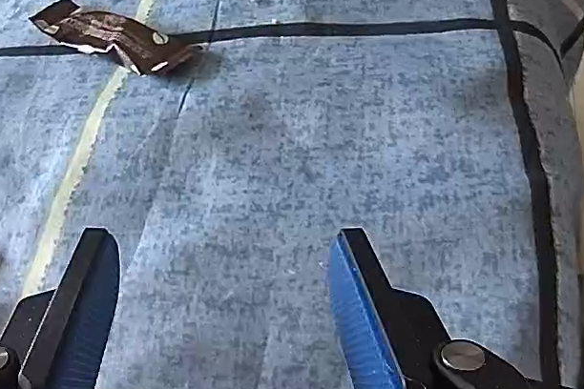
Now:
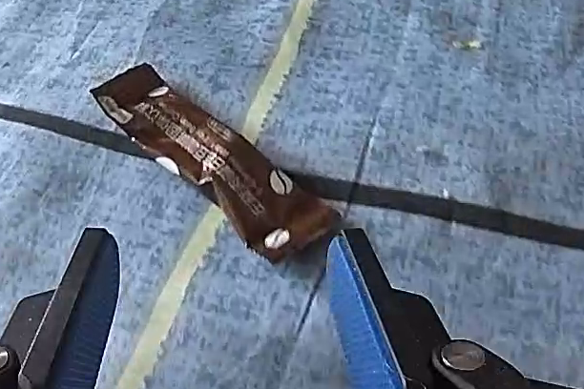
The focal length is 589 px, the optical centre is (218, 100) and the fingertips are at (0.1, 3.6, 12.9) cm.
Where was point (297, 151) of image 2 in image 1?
[171, 22]
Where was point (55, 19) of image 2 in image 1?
out of view
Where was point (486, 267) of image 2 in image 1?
[307, 56]
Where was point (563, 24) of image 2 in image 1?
out of view
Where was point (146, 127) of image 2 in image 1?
[68, 31]
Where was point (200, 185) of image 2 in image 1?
[108, 53]
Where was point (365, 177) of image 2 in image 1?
[218, 25]
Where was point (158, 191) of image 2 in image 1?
[83, 68]
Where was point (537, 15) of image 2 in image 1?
out of view
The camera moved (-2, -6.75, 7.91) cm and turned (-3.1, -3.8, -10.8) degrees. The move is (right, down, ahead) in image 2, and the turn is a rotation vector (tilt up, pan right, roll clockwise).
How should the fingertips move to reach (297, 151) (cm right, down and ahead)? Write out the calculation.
Match in image 1: (171, 22)
Lens distortion: small
Without the rotation = (171, 22) rotated by (3.1, 3.8, 10.8) degrees = (228, -14)
Shift in y = -14 - 151 = -165 px
Pixels from centre = -14 - 100 = -114 px
Depth = (focal length * move down - pixels from centre * move ahead) / shift = (589 * (-6.75) - (-114) * 7.91) / (-165) = (-3975.75 - (-901.74)) / (-165) = -3074.01 / (-165) = 18.6 cm
Right of the camera = (x - centre x) * depth / focal length = (297 - 218) * 18.6 / 589 = 2.5 cm
Down from the camera = (y - centre y) * depth / focal length = (151 - 100) * 18.6 / 589 = 1.6 cm
From the fingertips = (right, down, depth) - fingertips = (2.5, 1.6, 18.6) - (0.1, 3.6, 12.9) = (2.4, -2.0, 5.7) cm
Between the fingers? no
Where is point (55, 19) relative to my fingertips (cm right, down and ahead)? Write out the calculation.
Match in image 1: out of view, so can't triangulate
Depth by eye ≈ 25.6 cm
Right of the camera ≈ -7.3 cm
Down from the camera ≈ -3.7 cm
From the fingertips = (right, down, depth) - fingertips = (-7.3, -3.7, 25.6) - (0.1, 3.6, 12.9) = (-7.4, -7.3, 12.7) cm
Between the fingers? no
